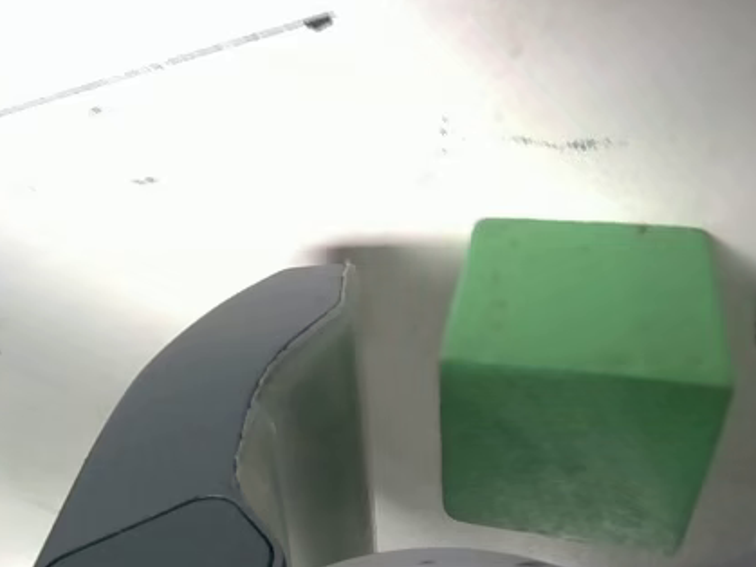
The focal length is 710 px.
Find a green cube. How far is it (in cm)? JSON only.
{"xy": [585, 371], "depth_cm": 10.0}
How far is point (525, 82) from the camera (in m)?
0.114
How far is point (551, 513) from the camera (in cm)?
11.4
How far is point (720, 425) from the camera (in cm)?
9.8
